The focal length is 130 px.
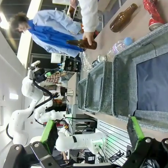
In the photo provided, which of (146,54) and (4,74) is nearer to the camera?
(146,54)

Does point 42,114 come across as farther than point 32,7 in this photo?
No

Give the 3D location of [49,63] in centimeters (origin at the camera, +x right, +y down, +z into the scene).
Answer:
(-158.4, -91.6, 584.4)

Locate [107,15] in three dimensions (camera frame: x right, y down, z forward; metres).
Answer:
(0.531, -1.597, 2.753)

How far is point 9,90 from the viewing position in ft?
12.461

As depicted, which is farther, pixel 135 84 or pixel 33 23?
pixel 33 23

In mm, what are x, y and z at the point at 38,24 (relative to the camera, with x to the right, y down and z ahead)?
(-493, -635, 1266)

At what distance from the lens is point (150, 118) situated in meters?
0.356

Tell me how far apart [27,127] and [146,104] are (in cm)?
622.4

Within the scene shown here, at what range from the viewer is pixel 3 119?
3.141m

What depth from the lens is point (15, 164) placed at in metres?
0.072

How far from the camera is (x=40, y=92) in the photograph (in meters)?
0.979

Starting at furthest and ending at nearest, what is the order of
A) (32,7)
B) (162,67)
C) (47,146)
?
(32,7) > (162,67) > (47,146)

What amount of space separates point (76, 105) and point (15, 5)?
504.9 cm

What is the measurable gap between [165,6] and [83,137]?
1009 mm

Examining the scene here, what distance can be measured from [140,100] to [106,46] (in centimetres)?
45.1

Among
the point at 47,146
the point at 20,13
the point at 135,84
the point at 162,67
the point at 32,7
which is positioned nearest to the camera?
the point at 47,146

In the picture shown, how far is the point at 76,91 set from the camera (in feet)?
7.791

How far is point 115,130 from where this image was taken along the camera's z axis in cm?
83.9

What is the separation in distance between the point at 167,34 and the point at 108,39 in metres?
0.517

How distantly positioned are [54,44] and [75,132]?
1.708 metres

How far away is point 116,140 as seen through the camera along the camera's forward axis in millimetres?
817

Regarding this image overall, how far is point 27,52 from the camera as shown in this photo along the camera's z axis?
5358mm
